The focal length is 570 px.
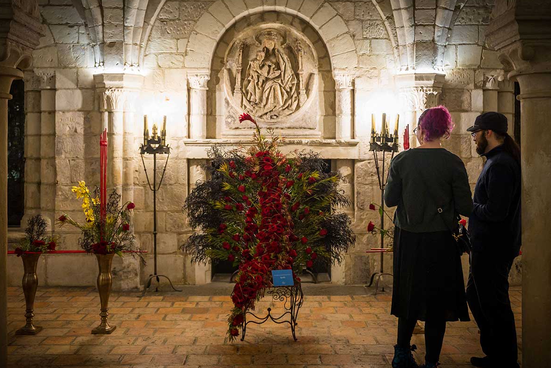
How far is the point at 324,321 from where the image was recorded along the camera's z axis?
5.12m

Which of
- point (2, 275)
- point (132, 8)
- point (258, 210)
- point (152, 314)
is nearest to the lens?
point (2, 275)

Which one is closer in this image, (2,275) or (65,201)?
(2,275)

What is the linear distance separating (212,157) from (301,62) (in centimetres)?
168

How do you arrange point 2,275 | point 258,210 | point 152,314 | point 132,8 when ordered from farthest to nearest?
point 132,8, point 152,314, point 258,210, point 2,275

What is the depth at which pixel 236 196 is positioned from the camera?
15.0 feet

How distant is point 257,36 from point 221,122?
3.70ft

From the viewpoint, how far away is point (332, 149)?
21.9 ft

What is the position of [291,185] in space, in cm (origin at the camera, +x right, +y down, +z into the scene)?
(13, 1, 440)

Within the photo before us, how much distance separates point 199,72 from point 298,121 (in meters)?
1.30

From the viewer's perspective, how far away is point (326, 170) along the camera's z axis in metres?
6.62

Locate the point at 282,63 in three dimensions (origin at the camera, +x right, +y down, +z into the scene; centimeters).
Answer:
(8, -145, 689)

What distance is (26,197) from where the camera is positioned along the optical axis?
677 centimetres

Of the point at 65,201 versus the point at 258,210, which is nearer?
the point at 258,210

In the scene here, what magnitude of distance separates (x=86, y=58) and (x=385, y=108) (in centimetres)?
351

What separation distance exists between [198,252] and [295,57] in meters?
2.99

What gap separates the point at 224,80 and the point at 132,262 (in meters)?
2.39

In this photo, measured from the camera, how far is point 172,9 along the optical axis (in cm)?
666

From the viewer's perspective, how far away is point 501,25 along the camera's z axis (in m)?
3.26

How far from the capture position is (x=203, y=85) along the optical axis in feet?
22.0

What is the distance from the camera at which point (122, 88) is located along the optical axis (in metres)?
6.39

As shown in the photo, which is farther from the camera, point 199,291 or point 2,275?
point 199,291

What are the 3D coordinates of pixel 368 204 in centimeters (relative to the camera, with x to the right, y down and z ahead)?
(108, 24, 668)
